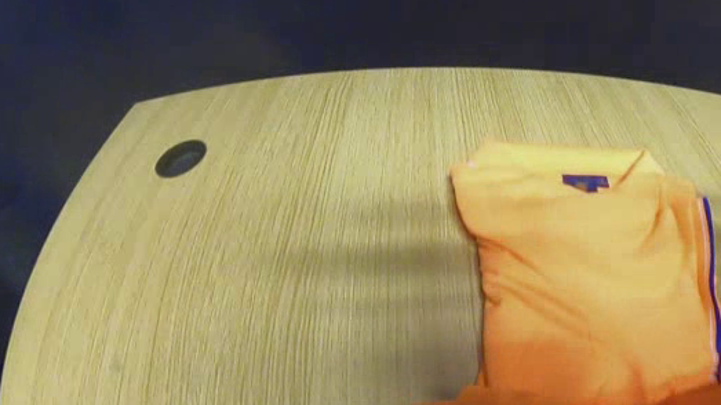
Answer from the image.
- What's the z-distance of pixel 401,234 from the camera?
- Approx. 30.9 centimeters
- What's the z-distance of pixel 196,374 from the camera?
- Approx. 25.3 centimeters
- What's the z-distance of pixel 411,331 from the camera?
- Approx. 25.0 centimeters
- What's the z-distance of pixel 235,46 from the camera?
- Approx. 46.3 centimeters
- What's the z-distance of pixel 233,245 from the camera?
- Approx. 32.8 centimeters
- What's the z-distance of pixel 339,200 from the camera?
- Approx. 34.6 centimeters
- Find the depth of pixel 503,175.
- Approx. 32.6 centimeters
